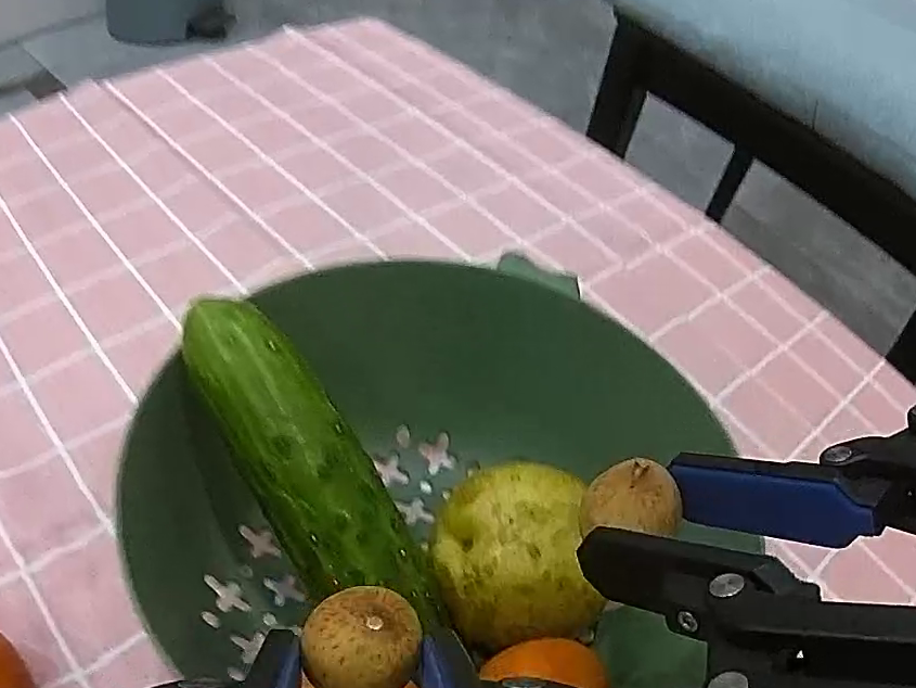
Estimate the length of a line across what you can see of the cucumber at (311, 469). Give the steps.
Real size: about 3.5 cm
Endpoints: (257, 500), (360, 442)
Size in pixels = sqrt((360 - 257)^2 + (500 - 442)^2) = 118 px
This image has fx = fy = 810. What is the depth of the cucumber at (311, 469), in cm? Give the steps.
Distance = focal length * real size / size in pixels = 810 * 3.5 / 118 = 24.0 cm
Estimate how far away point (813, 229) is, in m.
1.251
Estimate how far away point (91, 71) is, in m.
1.345
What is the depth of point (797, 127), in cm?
54.5
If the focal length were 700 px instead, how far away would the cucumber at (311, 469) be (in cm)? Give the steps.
Distance = focal length * real size / size in pixels = 700 * 3.5 / 118 = 20.8 cm
